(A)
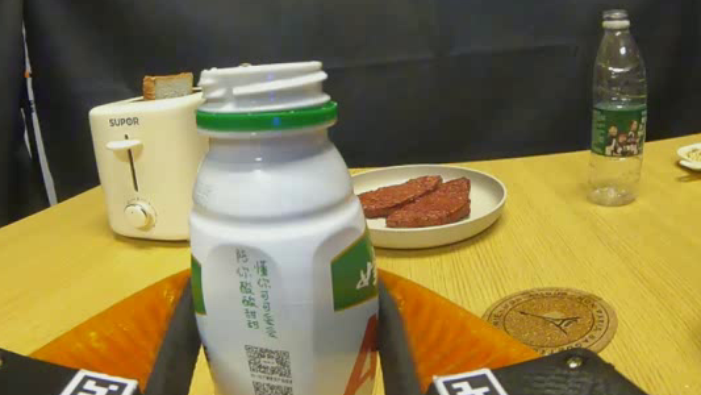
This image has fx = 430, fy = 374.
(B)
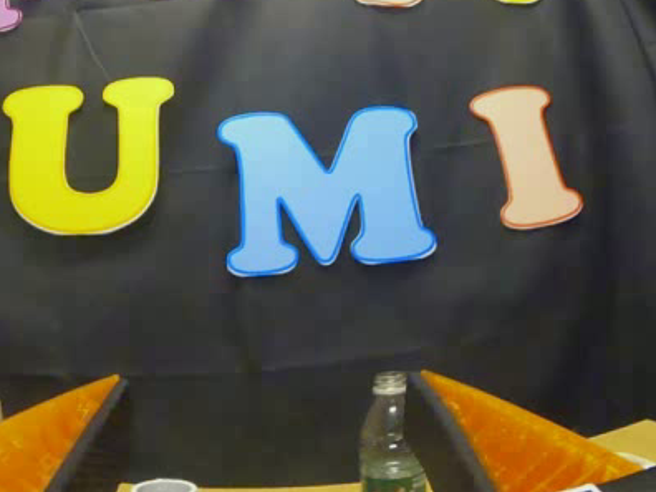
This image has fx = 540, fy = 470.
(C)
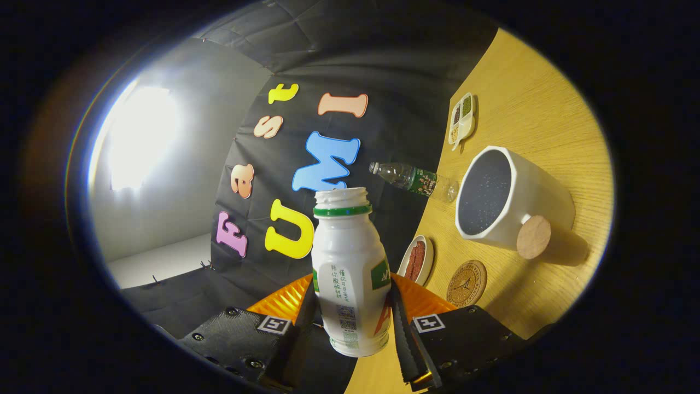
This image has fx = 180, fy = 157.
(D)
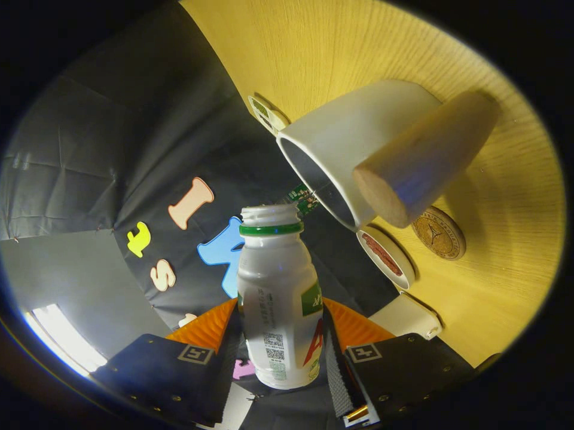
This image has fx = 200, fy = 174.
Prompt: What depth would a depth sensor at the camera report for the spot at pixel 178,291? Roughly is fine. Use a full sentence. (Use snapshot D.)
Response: From the look of it, the spot at pixel 178,291 is 32 inches from the camera.

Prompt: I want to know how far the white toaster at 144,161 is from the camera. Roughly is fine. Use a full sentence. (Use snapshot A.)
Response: The distance from the camera to the white toaster at 144,161 is 15 inches.

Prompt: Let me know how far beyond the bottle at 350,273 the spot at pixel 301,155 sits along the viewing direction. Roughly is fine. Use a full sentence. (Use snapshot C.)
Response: The depth gap between the bottle at 350,273 and the farther spot at pixel 301,155 is 28 inches.

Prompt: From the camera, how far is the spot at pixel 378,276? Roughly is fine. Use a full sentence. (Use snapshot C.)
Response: The camera's distance to the spot at pixel 378,276 comes out to 4 inches.

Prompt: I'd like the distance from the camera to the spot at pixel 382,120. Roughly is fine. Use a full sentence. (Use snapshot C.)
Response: Seen from the camera, the spot at pixel 382,120 lies at a depth of 28 inches.

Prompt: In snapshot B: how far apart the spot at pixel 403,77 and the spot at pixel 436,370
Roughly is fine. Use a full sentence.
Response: The distance separating the spot at pixel 403,77 and the spot at pixel 436,370 is roughly 21 inches.

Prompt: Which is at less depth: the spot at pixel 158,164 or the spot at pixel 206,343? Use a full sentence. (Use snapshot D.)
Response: From the camera's viewpoint, the closer of the spot at pixel 158,164 and the spot at pixel 206,343 is the spot at pixel 206,343.

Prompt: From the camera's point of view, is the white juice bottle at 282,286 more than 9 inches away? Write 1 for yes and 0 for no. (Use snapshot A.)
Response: 0

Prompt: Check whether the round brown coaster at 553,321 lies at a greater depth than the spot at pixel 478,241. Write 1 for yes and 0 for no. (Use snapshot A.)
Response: 0

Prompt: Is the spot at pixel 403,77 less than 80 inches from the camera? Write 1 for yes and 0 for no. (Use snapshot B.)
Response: 1

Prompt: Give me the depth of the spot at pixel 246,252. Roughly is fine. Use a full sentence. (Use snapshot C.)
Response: From the lens, the spot at pixel 246,252 is about 35 inches away.

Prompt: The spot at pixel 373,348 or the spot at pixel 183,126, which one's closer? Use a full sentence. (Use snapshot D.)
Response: Weighing the spot at pixel 183,126 against the spot at pixel 373,348 for camera distance, the nearer is the spot at pixel 373,348.

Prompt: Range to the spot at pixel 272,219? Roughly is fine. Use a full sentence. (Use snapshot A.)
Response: Seen from the camera, the spot at pixel 272,219 lies at a depth of 4 inches.

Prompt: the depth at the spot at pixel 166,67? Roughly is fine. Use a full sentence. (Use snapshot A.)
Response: The estimated depth of the spot at pixel 166,67 from the camera is 28 inches.

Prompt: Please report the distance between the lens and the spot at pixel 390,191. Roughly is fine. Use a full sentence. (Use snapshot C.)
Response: The distance from the camera to the spot at pixel 390,191 is 29 inches.

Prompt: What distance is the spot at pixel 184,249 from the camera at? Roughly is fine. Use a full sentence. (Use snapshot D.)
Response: The camera sees the spot at pixel 184,249 at a depth of 33 inches.

